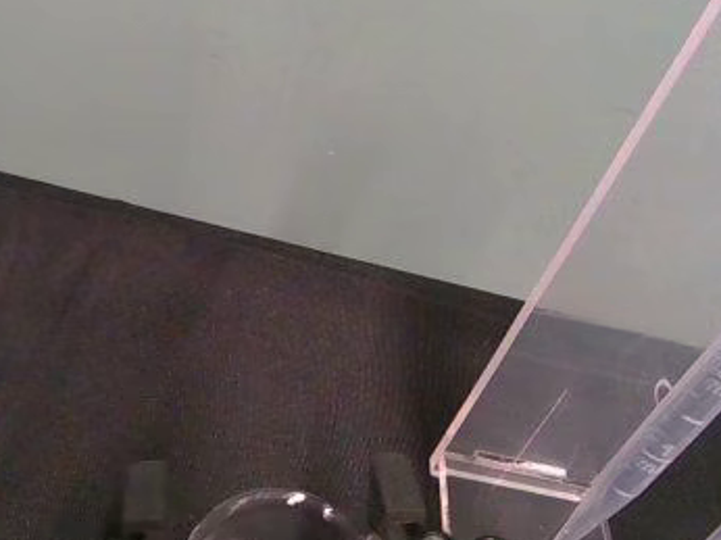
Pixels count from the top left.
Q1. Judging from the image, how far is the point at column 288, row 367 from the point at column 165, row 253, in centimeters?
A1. 5.6 cm

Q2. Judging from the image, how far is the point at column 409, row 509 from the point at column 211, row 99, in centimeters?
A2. 45.0 cm

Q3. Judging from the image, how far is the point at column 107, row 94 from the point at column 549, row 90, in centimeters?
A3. 29.7 cm

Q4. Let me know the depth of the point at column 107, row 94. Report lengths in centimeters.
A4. 55.7 cm

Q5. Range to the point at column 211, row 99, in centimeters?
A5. 55.4 cm

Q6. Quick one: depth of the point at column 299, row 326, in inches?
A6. 10.1 in

